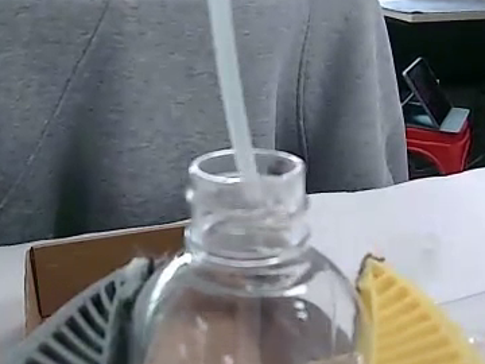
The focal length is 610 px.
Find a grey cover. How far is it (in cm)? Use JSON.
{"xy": [22, 115], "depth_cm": 52.2}
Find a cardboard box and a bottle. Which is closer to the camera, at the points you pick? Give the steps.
Cardboard box: pixel (66, 267), depth ≈ 39.7 cm
Bottle: pixel (248, 335), depth ≈ 9.2 cm
Comparison: 9.2 < 39.7
Closer to the camera: bottle
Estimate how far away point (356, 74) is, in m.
0.602
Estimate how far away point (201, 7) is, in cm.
53.7
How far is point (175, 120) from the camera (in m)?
0.551
